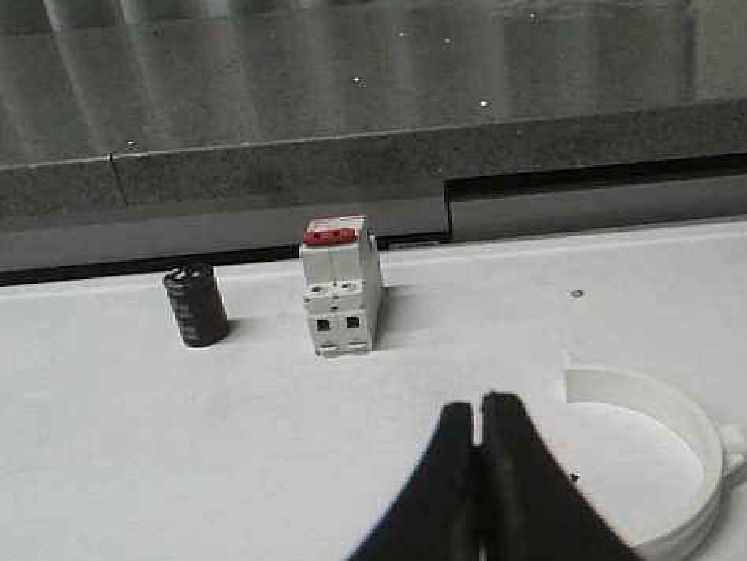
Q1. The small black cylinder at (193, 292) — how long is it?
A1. Measured along its longest side, the small black cylinder at (193, 292) is about 5.3 cm.

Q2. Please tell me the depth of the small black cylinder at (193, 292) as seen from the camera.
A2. The small black cylinder at (193, 292) sits 47.8 cm from the camera.

